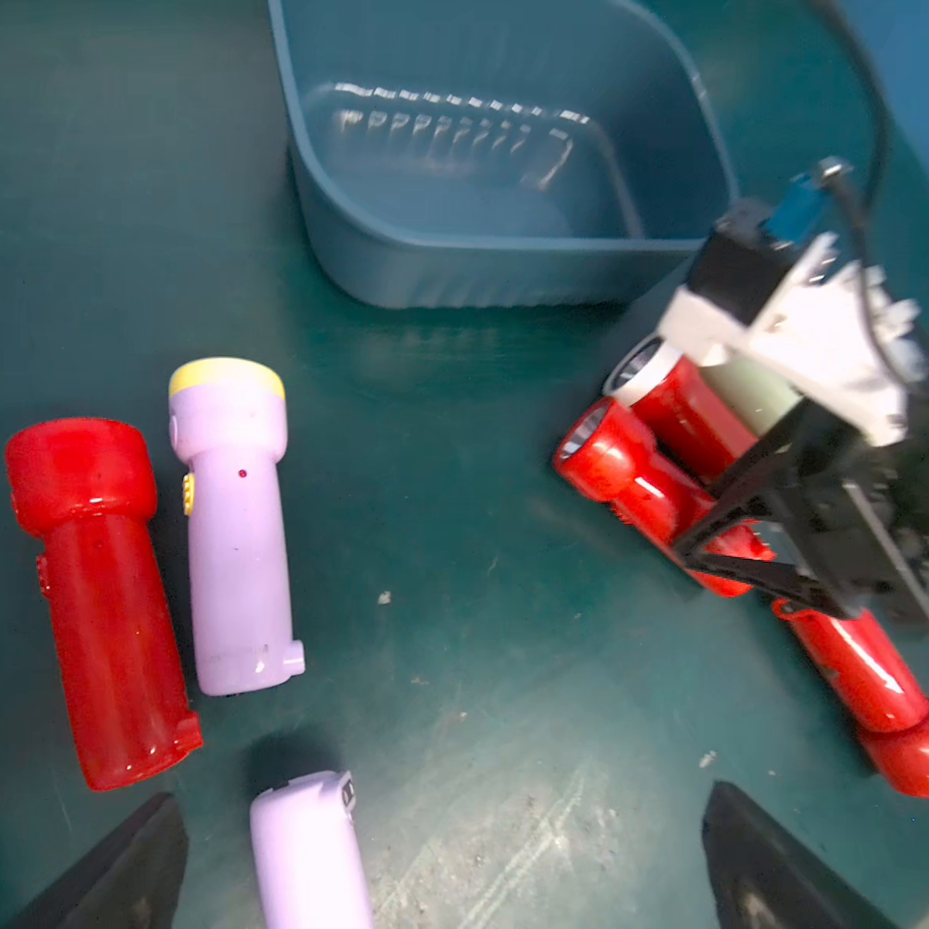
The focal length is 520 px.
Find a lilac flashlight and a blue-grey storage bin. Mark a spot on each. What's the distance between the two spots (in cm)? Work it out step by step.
Lilac flashlight: pixel (225, 392), depth ≈ 19.3 cm
Blue-grey storage bin: pixel (509, 159), depth ≈ 32.5 cm
Offset in the image plane ≈ 20.0 cm
Depth offset = 32.5 - 19.3 = 13.2 cm
Straight-line distance = √(offset in the image plane² + depth offset²) = √(20.0² + 13.2²) = 24.0 cm
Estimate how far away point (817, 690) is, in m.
0.300
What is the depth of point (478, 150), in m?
0.319
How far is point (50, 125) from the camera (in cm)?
24.5
